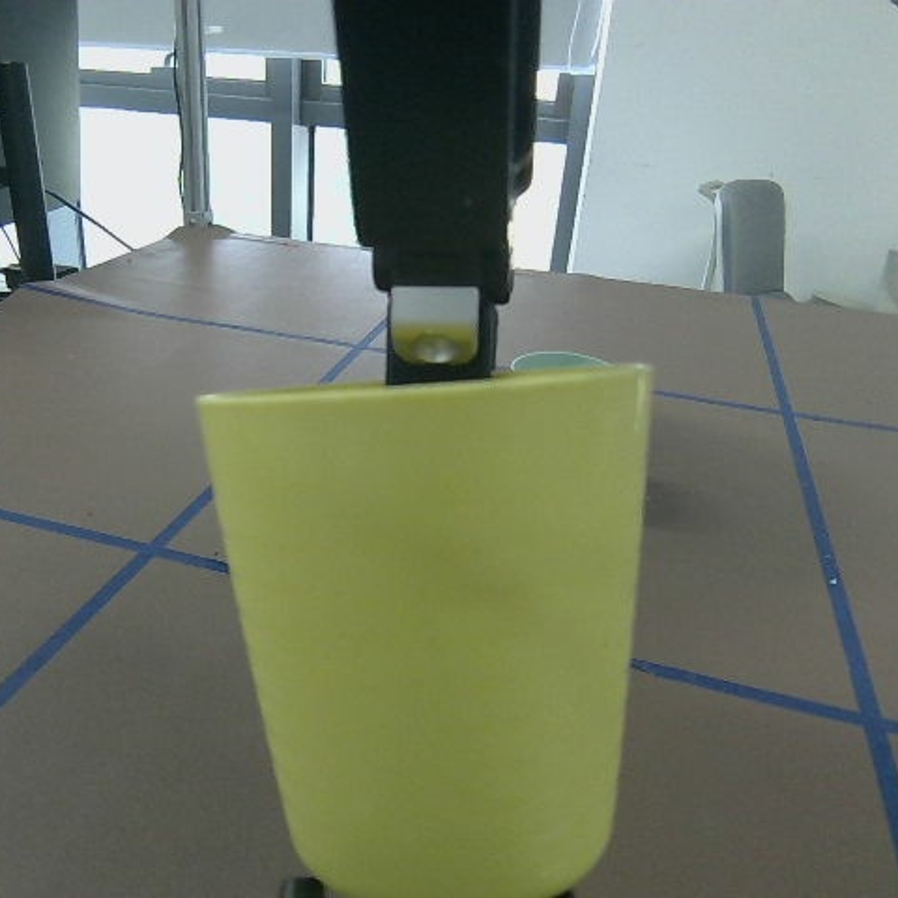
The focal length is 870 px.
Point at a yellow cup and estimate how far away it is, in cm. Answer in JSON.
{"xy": [433, 537], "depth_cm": 12.5}
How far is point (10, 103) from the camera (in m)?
1.005
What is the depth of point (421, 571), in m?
0.127
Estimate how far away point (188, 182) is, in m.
1.242
